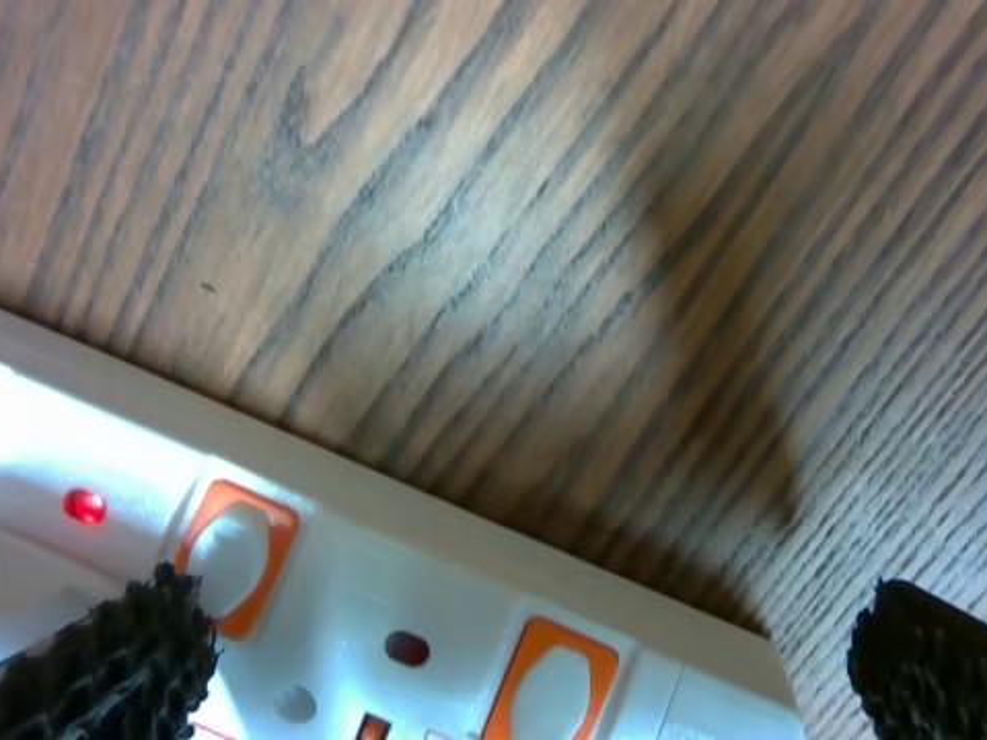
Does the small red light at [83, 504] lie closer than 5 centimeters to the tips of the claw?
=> no
